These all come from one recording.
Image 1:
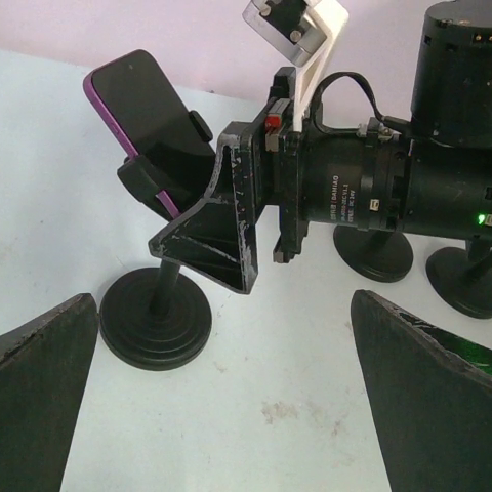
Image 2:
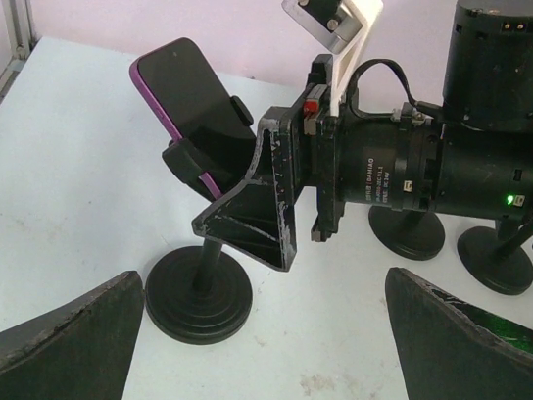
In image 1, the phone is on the left.
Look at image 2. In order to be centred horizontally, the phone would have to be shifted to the right.
